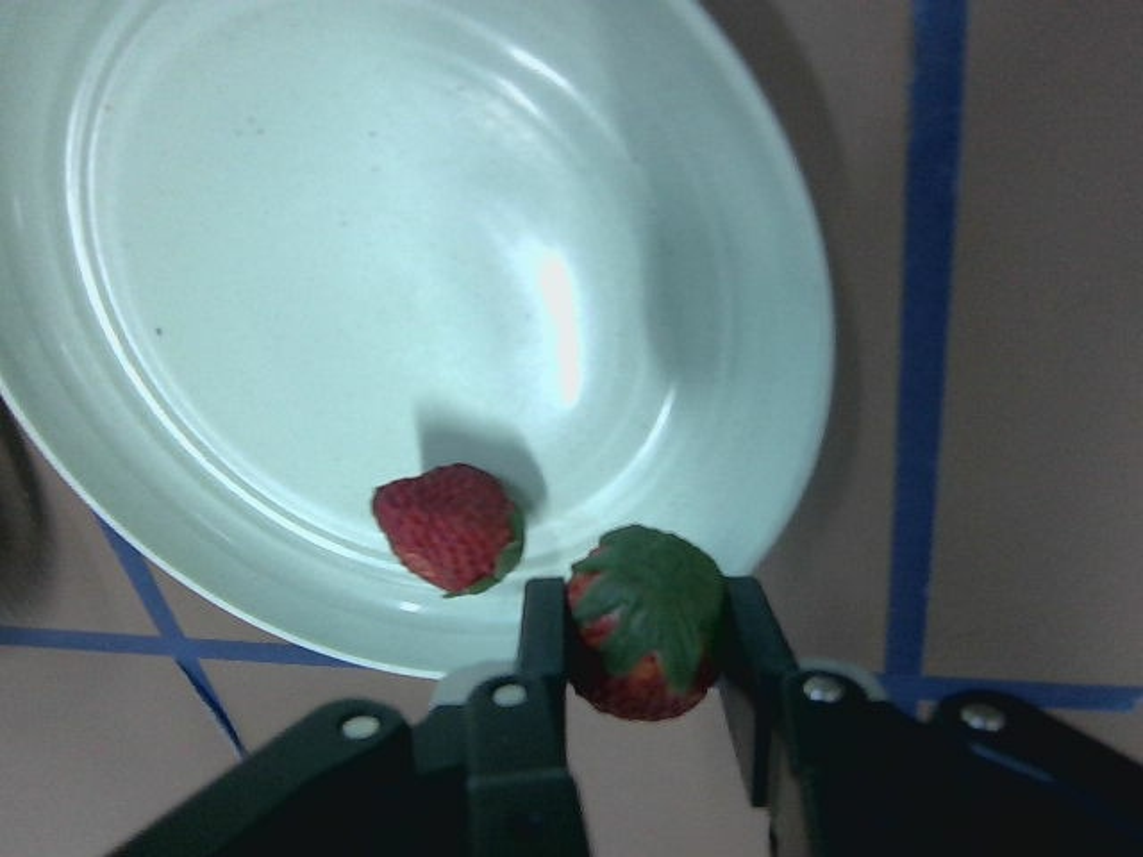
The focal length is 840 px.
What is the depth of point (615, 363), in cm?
19.0
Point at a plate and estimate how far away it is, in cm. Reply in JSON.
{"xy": [334, 249], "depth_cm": 19.1}
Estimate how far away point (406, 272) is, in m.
0.19
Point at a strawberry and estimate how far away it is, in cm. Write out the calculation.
Position in the image: (450, 522)
Edge pixels: (427, 473), (484, 588)
Size in the image = √((484 − 427)² + (588 − 473)²) = 128 px
True size ≈ 3.3 cm
Depth = focal length × true size / size in the image = 840 × 3.3 / 128 = 21.7 cm
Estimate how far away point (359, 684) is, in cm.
28.4
